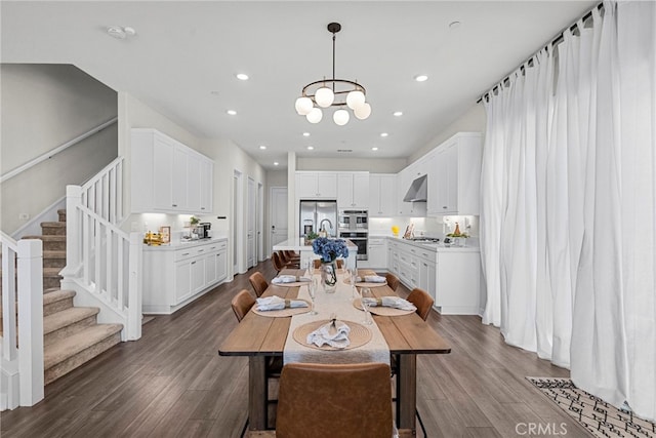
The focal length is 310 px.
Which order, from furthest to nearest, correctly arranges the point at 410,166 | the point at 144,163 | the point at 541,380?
the point at 410,166, the point at 144,163, the point at 541,380

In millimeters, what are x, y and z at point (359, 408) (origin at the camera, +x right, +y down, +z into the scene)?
(109, 661, 1085)

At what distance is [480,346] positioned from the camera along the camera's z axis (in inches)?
127

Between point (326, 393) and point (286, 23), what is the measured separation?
9.23 ft

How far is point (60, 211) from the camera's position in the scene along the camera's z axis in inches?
178

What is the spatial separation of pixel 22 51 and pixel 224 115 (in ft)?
7.72

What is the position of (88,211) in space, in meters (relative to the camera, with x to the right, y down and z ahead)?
(-2.59, -0.08, 3.36)

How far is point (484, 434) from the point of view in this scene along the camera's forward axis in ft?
6.22

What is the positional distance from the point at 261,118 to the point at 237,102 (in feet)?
2.38

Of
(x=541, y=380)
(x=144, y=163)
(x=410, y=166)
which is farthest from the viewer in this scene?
(x=410, y=166)

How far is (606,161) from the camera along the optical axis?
2240 mm

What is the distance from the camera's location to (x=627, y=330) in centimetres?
210

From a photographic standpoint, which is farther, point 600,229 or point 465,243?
point 465,243

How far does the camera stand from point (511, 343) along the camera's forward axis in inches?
128

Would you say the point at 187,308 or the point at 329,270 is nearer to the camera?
the point at 329,270

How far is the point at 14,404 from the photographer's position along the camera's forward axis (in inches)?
83.4

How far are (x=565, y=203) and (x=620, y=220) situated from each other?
62 centimetres

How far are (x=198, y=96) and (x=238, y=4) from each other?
2138 millimetres

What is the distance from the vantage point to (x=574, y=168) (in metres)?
2.58

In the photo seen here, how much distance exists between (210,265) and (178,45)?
11.8 feet

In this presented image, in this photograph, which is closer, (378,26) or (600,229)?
(600,229)

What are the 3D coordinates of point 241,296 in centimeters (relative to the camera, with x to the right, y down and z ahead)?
(-58, 52, 208)

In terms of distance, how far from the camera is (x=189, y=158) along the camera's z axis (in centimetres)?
533
